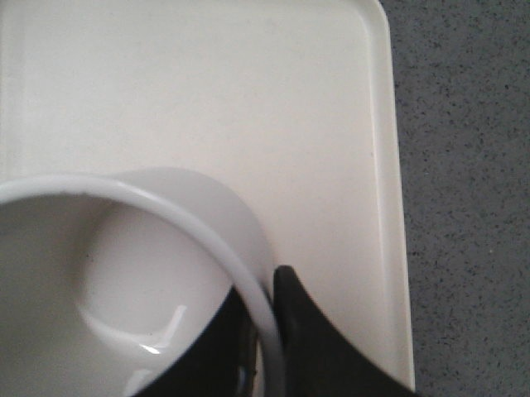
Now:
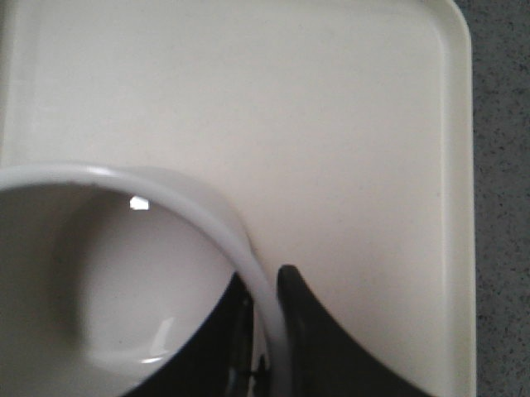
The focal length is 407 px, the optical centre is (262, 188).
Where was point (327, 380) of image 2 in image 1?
on the gripper
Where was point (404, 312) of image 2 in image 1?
[350, 252]
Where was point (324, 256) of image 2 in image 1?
[280, 211]
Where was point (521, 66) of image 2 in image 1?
[435, 44]
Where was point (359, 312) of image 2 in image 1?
[313, 254]
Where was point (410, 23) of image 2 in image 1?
[339, 13]
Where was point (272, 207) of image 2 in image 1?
[234, 172]
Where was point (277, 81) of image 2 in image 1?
[231, 67]
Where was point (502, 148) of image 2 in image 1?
[423, 113]
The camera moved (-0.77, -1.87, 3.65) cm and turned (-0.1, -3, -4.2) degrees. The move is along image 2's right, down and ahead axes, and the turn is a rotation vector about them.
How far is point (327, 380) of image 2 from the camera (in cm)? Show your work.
Match in image 1: it moves with the camera, so can't triangulate
Depth: about 6.4 cm
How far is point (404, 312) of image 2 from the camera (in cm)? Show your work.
Match in image 1: (350, 252)
Lens distortion: small
Without the rotation = (350, 252) rotated by (0.1, 3, 4.2) degrees = (368, 259)
Disparity in y = 259 - 312 = -53 px
Pixels from centre = 259 - 188 = 71 px
Depth = (focal length * move down - pixels from centre * move ahead) / disparity = (407 * (-1.87) - 71 * 3.65) / (-53) = (-761.09 - 259.15) / (-53) = -1020.24 / (-53) = 19.2 cm
